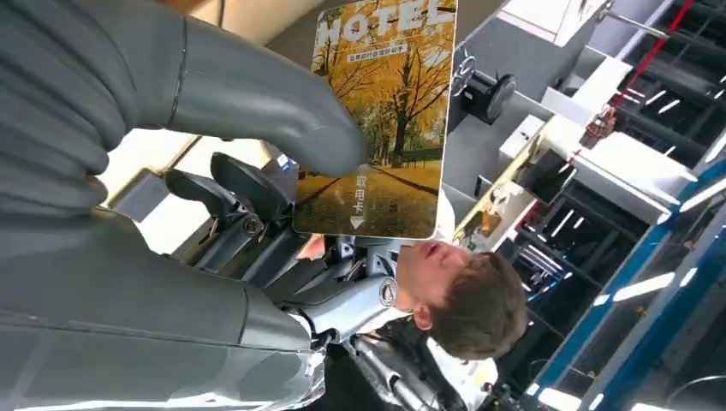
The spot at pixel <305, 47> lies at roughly 18.5 inches from the camera.
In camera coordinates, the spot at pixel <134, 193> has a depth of 18.3 inches.
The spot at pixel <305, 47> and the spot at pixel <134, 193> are 11.2 inches apart.
